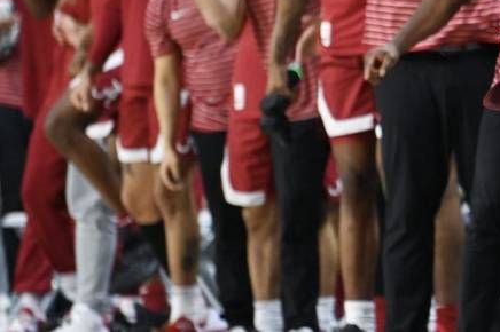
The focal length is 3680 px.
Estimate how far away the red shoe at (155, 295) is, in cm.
2076.6
